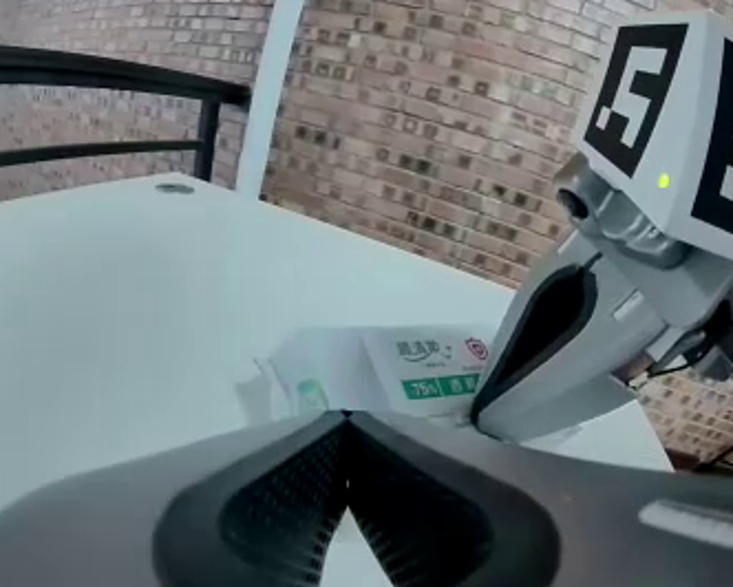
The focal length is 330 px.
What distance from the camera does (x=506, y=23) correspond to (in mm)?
807

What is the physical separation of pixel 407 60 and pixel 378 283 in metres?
0.927

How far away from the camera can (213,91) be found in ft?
3.029

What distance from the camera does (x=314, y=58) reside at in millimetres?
998

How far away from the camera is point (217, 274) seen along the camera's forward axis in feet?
1.045

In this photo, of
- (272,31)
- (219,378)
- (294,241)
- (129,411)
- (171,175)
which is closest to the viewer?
(129,411)

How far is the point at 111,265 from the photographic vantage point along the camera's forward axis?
0.272 m

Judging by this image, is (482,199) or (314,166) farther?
(314,166)

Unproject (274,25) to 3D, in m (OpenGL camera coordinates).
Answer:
(-0.286, 0.848, -0.833)

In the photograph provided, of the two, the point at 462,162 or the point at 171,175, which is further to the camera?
the point at 462,162

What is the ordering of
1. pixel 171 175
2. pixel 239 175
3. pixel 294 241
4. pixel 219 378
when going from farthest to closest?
pixel 239 175, pixel 171 175, pixel 294 241, pixel 219 378

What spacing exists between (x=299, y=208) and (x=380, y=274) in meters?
0.914

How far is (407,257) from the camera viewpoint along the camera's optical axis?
51.1cm

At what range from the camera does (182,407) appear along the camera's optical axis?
181mm

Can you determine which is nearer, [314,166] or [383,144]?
[383,144]

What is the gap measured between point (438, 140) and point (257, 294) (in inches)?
36.82

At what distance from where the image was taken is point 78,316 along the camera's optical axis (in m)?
0.205

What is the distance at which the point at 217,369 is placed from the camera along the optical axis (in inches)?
8.57

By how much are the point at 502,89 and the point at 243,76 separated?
95.8cm

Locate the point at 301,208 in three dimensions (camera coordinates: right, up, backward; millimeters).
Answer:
(-252, 329, -1243)

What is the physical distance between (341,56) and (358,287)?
100.9cm

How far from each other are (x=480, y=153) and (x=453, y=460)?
1.105 m

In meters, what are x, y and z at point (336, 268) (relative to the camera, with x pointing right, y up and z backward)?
(-0.037, 0.032, -0.413)
